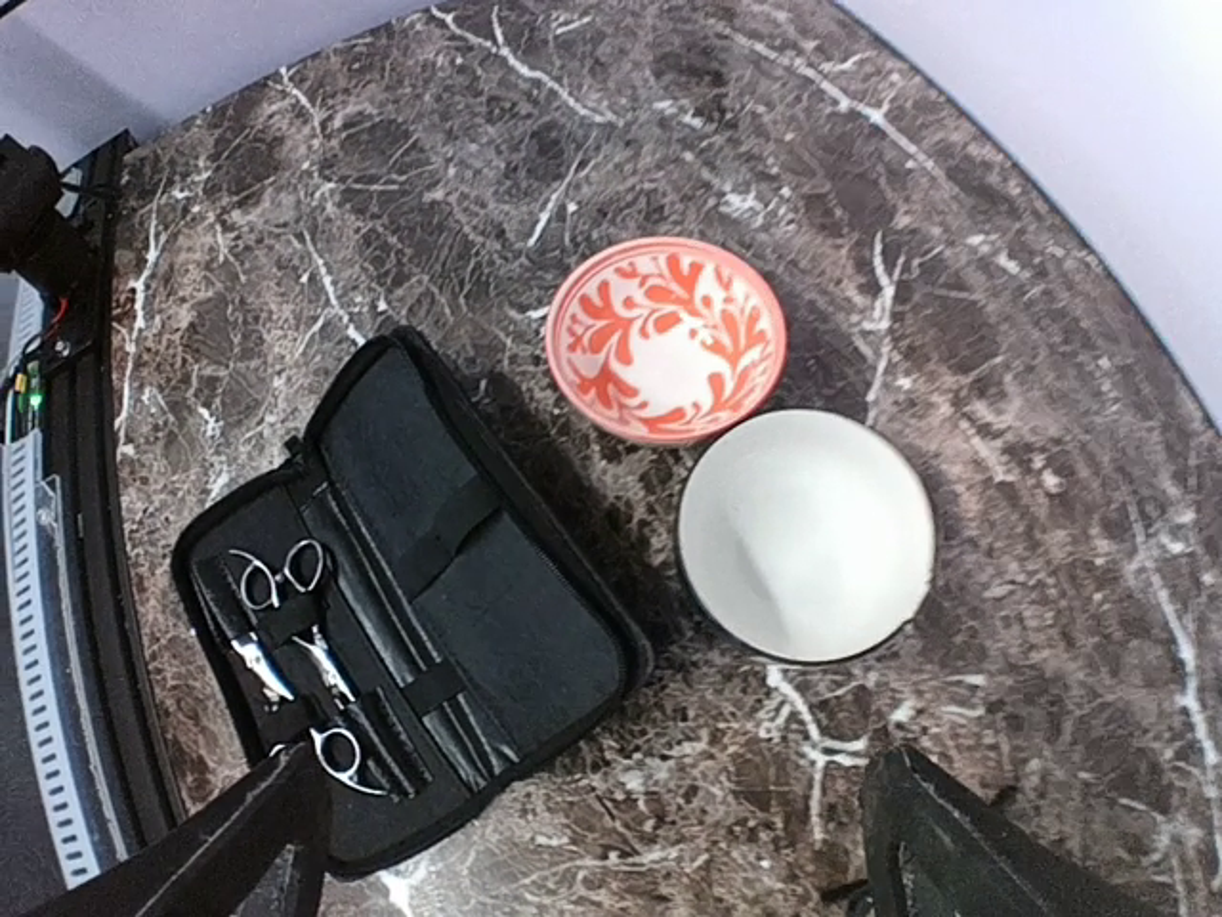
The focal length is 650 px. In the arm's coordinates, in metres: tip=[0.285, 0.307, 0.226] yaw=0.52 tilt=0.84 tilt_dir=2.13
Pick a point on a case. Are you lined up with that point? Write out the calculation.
Case: pixel (482, 648)
Going straight down, the gripper lands at: (619, 742)
Error right in the picture: about -0.062 m
Error up in the picture: about 0.044 m
Picture right, in the arm's axes = (cos(yaw), sin(yaw)) = (cos(0.52), sin(0.52)) = (0.868, 0.497)
Picture up, in the arm's axes = (-sin(yaw), cos(yaw)) = (-0.497, 0.868)
Move = error right * picture right + error up * picture up = -0.062 * (0.868, 0.497) + 0.044 * (-0.497, 0.868) = (-0.076, 0.007) m
Target = tip + move = (0.285, 0.307) + (-0.076, 0.007) = (0.209, 0.314) m
Distance to move = sqrt((-0.076)^2 + 0.007^2) = 0.076 m
Lined up (within 0.02 m)? 0.076 >= 0.02, so no
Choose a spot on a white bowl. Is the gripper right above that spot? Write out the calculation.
White bowl: pixel (808, 539)
Going straight down, the gripper lands at: (619, 742)
Error right in the picture: about 0.085 m
Error up in the picture: about 0.085 m
Picture right, in the arm's axes = (cos(yaw), sin(yaw)) = (cos(0.52), sin(0.52)) = (0.868, 0.497)
Picture up, in the arm's axes = (-sin(yaw), cos(yaw)) = (-0.497, 0.868)
Move = error right * picture right + error up * picture up = 0.085 * (0.868, 0.497) + 0.085 * (-0.497, 0.868) = (0.032, 0.116) m
Target = tip + move = (0.285, 0.307) + (0.032, 0.116) = (0.317, 0.423) m
Distance to move = sqrt(0.032^2 + 0.116^2) = 0.120 m
Lined up (within 0.02 m)? 0.120 >= 0.02, so no
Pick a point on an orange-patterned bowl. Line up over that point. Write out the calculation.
Orange-patterned bowl: pixel (663, 325)
Going straight down, the gripper lands at: (619, 742)
Error right in the picture: about 0.029 m
Error up in the picture: about 0.214 m
Picture right, in the arm's axes = (cos(yaw), sin(yaw)) = (cos(0.52), sin(0.52)) = (0.868, 0.497)
Picture up, in the arm's axes = (-sin(yaw), cos(yaw)) = (-0.497, 0.868)
Move = error right * picture right + error up * picture up = 0.029 * (0.868, 0.497) + 0.214 * (-0.497, 0.868) = (-0.081, 0.200) m
Target = tip + move = (0.285, 0.307) + (-0.081, 0.200) = (0.204, 0.507) m
Distance to move = sqrt((-0.081)^2 + 0.200^2) = 0.216 m
Lined up to begin with (within 0.02 m)? 0.216 >= 0.02, so no
